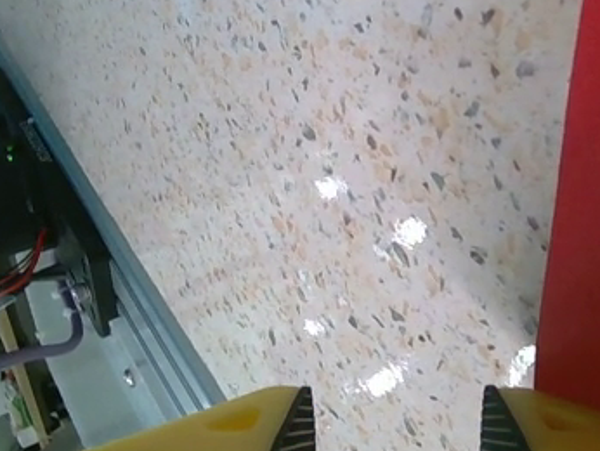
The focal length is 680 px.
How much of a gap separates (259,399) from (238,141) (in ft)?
0.280

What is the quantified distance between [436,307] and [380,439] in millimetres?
49

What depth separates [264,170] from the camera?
0.505 ft

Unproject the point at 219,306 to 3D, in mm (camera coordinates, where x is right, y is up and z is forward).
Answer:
(-24, -24, 217)

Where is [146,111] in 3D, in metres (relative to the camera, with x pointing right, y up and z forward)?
(-0.047, 0.036, 0.216)

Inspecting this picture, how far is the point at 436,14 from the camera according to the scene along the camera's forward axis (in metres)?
0.088

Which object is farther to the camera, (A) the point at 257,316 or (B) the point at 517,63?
(A) the point at 257,316

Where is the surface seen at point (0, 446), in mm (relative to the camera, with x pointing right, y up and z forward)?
(-1329, -985, 3326)

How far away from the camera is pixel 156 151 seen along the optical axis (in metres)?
0.221

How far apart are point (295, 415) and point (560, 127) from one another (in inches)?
1.83

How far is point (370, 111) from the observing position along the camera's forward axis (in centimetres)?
11.0

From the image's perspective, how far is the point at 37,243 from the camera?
1.301ft

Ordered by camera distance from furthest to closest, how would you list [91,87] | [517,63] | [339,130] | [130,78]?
[91,87] → [130,78] → [339,130] → [517,63]

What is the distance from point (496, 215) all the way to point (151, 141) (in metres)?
0.153

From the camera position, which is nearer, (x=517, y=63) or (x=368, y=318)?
(x=517, y=63)

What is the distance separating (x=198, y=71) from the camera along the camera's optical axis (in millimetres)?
169

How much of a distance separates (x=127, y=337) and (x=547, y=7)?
1.094ft

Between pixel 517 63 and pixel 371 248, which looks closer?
pixel 517 63

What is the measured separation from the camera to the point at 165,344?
303mm

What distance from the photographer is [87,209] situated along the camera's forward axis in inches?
14.23

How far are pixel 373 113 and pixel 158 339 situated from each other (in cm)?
22.8

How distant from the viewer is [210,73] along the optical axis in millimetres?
162

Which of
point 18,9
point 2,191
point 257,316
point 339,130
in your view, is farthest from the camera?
point 2,191
